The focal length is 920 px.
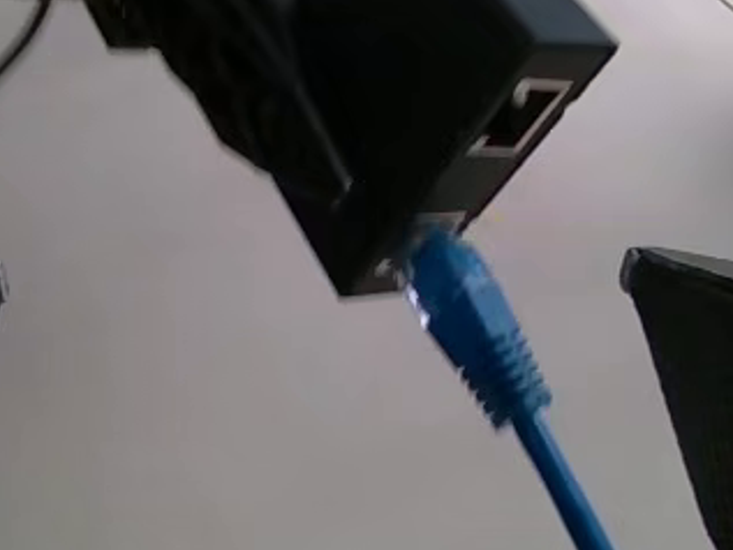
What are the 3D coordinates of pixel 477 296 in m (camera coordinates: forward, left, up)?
(0.125, -0.014, -0.003)

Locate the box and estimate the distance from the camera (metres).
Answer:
(454, 68), 0.123 metres

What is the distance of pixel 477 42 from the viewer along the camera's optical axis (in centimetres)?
12.0

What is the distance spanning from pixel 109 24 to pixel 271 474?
0.494 ft

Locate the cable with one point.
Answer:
[576, 514]

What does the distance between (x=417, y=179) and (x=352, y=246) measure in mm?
17

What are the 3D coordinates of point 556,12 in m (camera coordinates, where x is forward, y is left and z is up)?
(0.121, -0.024, 0.034)

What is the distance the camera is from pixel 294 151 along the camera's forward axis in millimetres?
140

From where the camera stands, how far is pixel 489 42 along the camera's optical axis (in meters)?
0.119

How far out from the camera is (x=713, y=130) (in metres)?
0.385

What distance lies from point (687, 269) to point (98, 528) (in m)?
0.221

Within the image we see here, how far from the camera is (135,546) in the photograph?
26.6 cm

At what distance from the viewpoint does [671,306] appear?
9.9 cm

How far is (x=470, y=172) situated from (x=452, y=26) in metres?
0.020

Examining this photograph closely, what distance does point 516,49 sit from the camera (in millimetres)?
116

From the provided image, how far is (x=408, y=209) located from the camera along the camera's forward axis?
0.132 m
